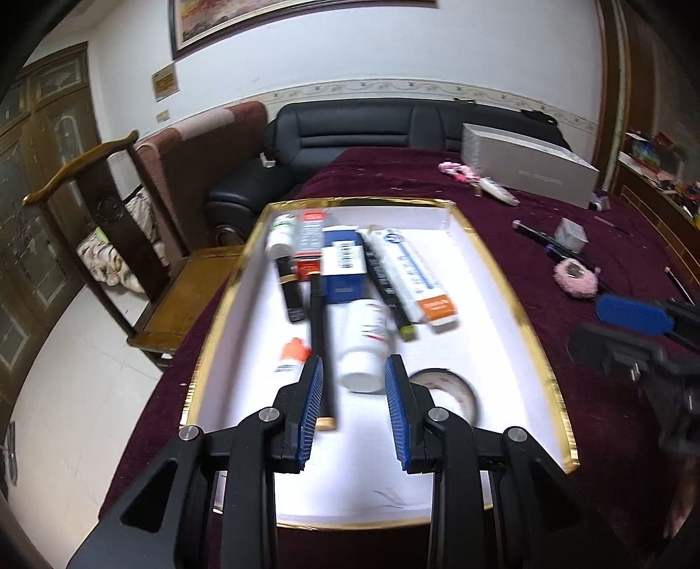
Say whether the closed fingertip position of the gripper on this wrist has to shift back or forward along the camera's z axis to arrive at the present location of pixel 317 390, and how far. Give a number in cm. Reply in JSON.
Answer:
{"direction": "back", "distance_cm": 3.0}

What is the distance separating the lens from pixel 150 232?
3.359 ft

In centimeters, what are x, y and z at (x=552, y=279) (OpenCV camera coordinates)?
(24.2, -2.0, 25.5)

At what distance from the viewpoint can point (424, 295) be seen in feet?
0.723

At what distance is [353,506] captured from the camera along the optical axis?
4.81 inches

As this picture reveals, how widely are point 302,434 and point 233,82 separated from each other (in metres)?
2.127

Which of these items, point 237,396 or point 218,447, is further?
point 237,396

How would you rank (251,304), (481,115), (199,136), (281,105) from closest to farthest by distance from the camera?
(251,304)
(199,136)
(481,115)
(281,105)

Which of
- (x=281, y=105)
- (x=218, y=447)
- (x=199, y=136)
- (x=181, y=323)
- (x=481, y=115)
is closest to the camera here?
(x=218, y=447)

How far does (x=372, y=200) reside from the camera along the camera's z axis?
12.27 inches

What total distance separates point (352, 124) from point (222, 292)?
1.375 meters

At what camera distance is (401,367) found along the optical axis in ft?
0.341

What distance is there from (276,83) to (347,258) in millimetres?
1815

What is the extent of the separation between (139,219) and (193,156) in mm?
402

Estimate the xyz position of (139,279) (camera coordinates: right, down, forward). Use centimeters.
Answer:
(-61.7, -4.7, 60.0)

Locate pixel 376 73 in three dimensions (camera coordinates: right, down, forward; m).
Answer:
(0.155, -1.349, 1.205)

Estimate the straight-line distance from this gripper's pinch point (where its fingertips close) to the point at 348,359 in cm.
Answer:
3.8

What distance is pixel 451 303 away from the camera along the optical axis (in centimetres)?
21.4

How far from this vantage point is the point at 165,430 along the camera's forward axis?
0.149 metres

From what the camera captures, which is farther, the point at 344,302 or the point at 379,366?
the point at 344,302

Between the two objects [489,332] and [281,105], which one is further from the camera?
[281,105]

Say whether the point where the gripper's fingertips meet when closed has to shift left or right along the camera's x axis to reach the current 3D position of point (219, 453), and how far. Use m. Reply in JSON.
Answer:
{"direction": "left", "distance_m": 0.037}

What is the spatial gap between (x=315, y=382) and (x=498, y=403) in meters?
0.144

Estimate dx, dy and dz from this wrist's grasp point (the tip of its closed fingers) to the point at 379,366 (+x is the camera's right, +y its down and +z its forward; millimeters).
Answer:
(18, 10, 34)

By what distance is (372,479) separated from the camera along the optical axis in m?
0.134

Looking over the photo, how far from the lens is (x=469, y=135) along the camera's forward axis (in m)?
0.454

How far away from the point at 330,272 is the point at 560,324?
0.764 ft
